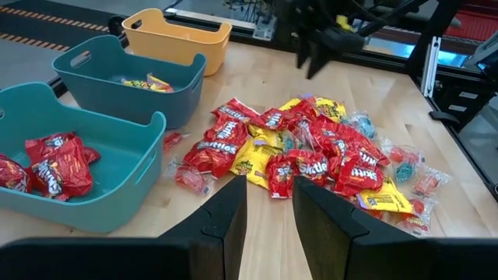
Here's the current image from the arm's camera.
(1) Tool tip moves 300 mm along its heading. Still short of the yellow packet at (251, 160) afterwards?
[a] No [b] Yes
Solution: [a]
(2) How much does the wrist need to advance for the fingertips to be even with the blue bin at (127, 141)?
[a] 224 mm [b] 379 mm
Solution: [a]
(3) Where does the yellow packet at (251, 160) sit, left or right, with respect to the gripper?
[a] left [b] right
Solution: [a]
(4) Tell me how much farther the gripper must advance to line up with the red candy packet at (14, 177).
[a] 64 mm [b] 257 mm [c] 32 mm [d] 129 mm
Solution: [d]
(5) How far is the blue bin at (127, 141) laterally from where the fingertips are?
[a] right: 179 mm [b] left: 179 mm
Solution: [b]
(6) Quick one: lateral offset from the jaws to the red candy packet at (14, 177)?
[a] right: 251 mm [b] left: 251 mm
Solution: [b]
